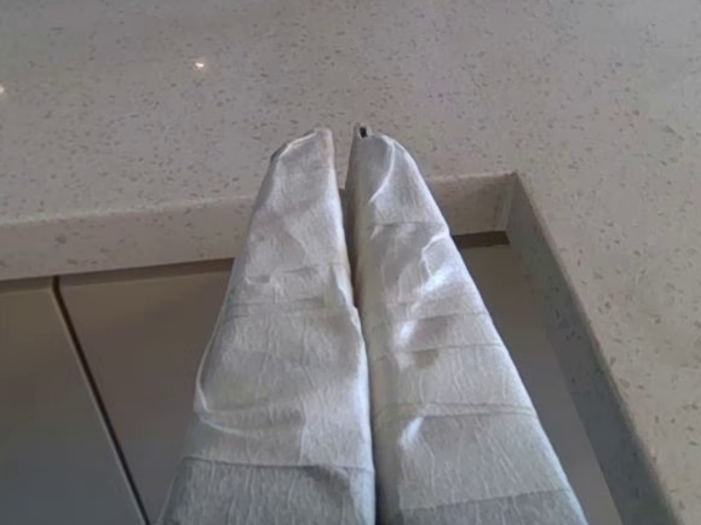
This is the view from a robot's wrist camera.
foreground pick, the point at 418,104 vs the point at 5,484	the point at 418,104
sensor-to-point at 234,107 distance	377 mm
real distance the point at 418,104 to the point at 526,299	105 mm
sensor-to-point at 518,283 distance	373 mm
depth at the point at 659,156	358 mm
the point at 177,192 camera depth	341 mm
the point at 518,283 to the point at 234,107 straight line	161 mm
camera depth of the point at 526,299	371 mm
